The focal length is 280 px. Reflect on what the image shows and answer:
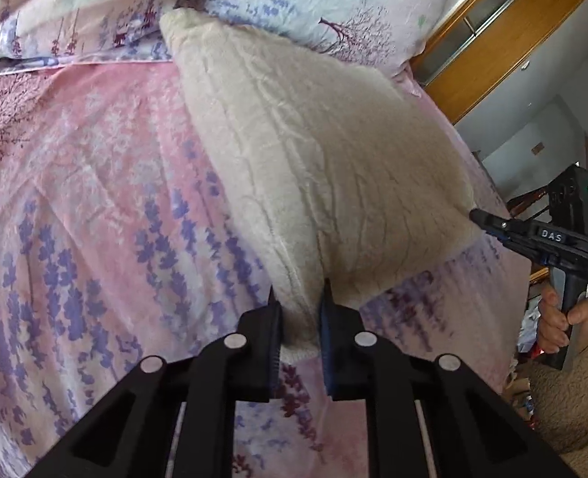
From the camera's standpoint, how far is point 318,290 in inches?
4.03

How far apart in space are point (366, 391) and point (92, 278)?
0.11 meters

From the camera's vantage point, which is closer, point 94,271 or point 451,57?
point 94,271

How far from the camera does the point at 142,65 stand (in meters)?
0.16

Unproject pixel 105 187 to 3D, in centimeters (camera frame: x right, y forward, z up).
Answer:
(-9.5, 11.3, 2.4)

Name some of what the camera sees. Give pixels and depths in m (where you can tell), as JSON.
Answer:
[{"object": "wooden wardrobe", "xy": [504, 32]}, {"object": "pink floral bedspread", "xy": [78, 198], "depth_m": 0.103}, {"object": "cream fleece garment", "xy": [315, 153]}]

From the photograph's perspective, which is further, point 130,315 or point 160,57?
point 160,57

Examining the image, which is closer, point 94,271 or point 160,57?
point 94,271

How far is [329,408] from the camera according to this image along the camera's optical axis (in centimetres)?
12.1

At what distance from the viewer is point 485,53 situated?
3.400 feet

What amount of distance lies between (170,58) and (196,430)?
234mm

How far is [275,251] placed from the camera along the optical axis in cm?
10.4

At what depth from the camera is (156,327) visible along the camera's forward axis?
102 mm

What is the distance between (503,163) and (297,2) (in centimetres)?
483.5

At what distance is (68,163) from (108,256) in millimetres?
59

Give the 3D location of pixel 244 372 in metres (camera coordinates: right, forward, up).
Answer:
(-0.014, 0.068, -0.036)

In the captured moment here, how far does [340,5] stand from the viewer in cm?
21.3

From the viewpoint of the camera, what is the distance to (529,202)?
10.288ft
